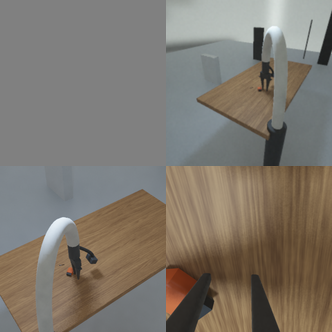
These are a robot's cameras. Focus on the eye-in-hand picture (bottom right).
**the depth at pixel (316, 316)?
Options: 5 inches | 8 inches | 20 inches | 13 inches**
5 inches

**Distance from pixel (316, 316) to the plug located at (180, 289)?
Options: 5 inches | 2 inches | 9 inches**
5 inches

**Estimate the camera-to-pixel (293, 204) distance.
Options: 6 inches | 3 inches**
3 inches

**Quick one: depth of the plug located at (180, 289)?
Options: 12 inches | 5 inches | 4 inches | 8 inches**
4 inches

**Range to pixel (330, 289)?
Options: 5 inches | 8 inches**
5 inches

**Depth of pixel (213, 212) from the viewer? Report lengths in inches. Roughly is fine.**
3 inches

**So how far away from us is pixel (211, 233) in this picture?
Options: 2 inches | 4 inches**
4 inches

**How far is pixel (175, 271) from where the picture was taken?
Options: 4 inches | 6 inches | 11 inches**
4 inches

